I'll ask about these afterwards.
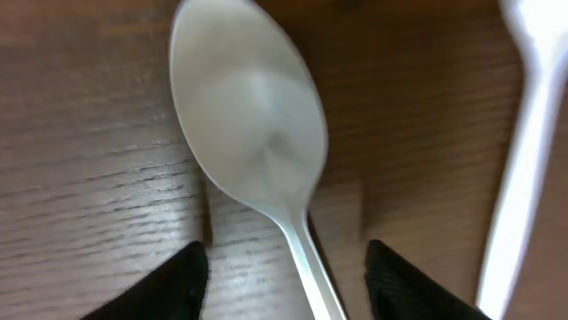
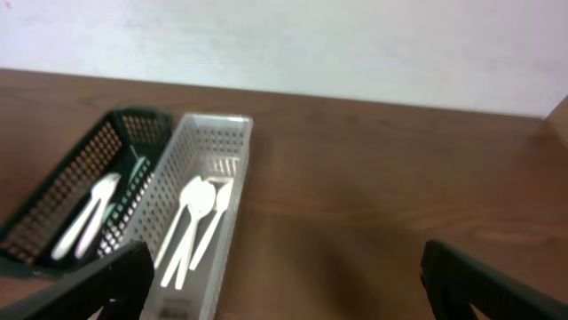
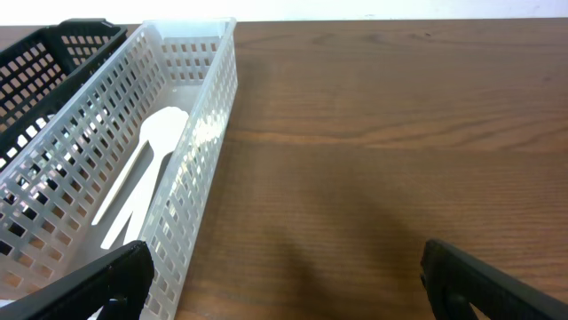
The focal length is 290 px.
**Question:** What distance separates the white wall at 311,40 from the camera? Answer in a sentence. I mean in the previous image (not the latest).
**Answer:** Its depth is about 602mm.

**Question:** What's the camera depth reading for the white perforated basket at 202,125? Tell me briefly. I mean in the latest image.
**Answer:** Maybe 242mm.

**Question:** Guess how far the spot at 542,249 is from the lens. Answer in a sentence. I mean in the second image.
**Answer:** It's 441mm away.

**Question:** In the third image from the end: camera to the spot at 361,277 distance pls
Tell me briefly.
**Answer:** About 111mm.

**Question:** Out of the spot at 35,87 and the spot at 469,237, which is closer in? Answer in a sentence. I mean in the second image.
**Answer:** I'd say the spot at 469,237.

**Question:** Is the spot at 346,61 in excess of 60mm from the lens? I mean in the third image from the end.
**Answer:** yes

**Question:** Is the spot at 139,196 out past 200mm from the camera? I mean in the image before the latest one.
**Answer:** yes

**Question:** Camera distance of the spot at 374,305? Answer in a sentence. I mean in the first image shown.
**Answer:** The camera is 87mm from the spot at 374,305.

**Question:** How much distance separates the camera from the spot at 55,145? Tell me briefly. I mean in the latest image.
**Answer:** 235mm or so.

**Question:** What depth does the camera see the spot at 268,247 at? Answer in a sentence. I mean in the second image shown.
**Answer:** I'd say 432mm.

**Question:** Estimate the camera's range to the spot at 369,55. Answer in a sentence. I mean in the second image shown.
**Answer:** I'd estimate 610mm.

